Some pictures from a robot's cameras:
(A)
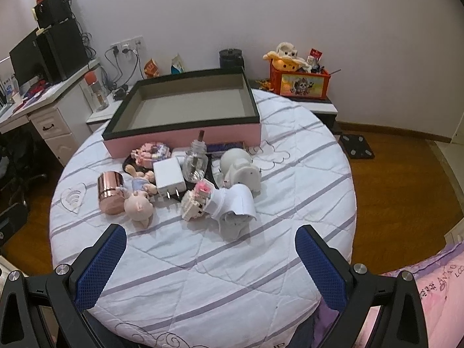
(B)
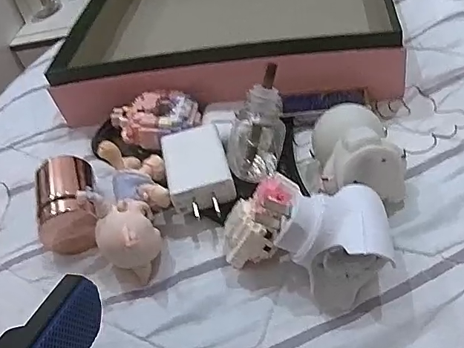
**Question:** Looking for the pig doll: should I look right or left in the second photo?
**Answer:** left

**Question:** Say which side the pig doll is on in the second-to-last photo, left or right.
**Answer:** left

